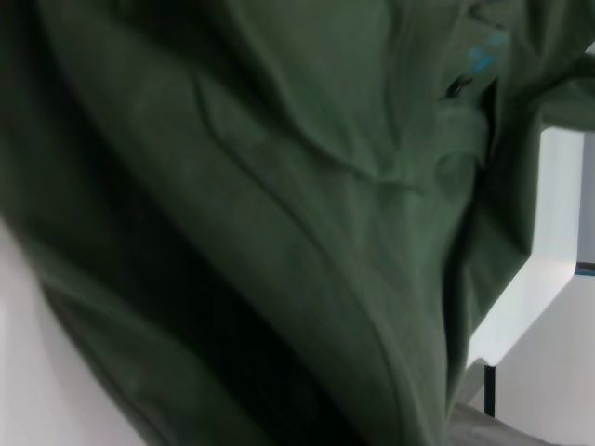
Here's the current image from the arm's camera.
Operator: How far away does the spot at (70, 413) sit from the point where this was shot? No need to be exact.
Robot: around 15 cm
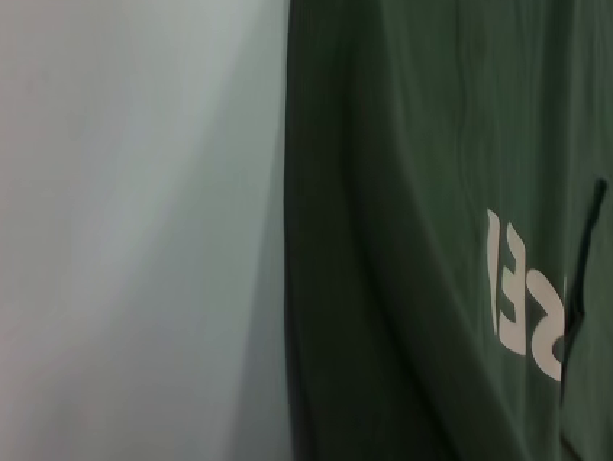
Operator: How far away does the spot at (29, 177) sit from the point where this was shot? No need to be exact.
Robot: around 16 cm
